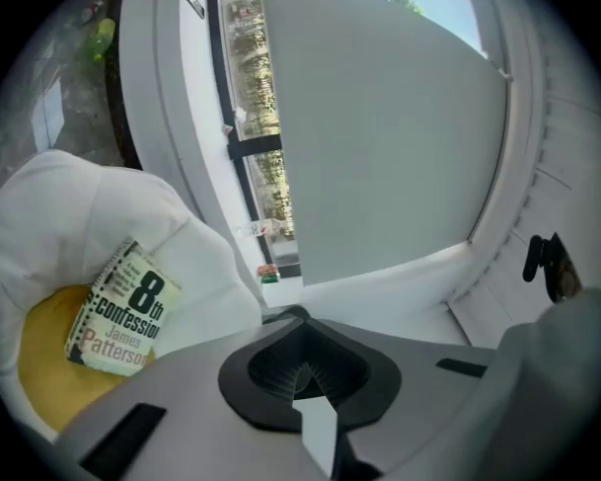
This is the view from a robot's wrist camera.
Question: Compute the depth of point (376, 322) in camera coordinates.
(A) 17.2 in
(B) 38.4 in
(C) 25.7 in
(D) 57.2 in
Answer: D

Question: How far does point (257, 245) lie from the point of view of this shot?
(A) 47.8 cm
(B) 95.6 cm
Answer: B

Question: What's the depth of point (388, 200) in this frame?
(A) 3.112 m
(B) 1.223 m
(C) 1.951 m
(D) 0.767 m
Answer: D

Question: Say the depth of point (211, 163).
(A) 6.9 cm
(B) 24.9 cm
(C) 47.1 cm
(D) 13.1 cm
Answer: C

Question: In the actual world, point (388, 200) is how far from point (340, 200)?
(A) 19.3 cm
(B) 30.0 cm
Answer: B

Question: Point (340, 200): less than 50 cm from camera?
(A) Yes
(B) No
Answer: B

